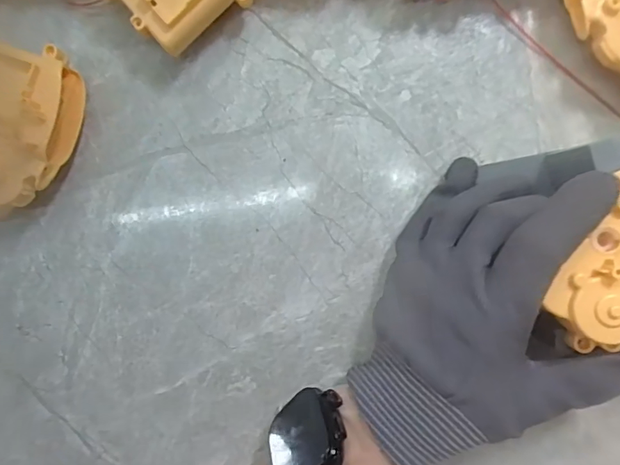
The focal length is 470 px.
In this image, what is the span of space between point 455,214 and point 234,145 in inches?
4.94

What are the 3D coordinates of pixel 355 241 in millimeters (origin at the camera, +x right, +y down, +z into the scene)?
(25, 5, 266)

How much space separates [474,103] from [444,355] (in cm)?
13.7

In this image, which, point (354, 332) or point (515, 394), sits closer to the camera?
point (515, 394)

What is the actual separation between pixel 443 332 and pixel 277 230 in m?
0.107

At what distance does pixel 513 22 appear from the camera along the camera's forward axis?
0.257 meters

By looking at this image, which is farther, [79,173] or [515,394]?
[79,173]

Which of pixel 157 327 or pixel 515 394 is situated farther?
pixel 157 327

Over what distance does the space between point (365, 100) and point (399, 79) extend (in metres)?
0.021

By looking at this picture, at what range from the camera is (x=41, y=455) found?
0.281 meters

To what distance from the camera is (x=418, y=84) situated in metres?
0.262

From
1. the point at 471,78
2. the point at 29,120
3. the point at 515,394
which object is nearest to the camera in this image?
the point at 515,394

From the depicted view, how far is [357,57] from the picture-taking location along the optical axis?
10.35 inches

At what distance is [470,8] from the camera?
0.848 ft

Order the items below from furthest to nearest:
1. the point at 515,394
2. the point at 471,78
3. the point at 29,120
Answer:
the point at 471,78
the point at 29,120
the point at 515,394

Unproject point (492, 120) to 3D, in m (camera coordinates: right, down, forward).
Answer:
(0.097, -0.060, 0.261)

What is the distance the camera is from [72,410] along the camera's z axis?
0.278 m

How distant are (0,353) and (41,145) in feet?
0.454

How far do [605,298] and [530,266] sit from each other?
0.108 feet

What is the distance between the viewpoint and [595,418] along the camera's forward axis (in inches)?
10.47

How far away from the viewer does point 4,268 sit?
280 mm

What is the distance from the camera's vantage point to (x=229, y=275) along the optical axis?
0.270 meters

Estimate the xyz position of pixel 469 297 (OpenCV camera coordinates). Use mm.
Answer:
(66, 27, 203)
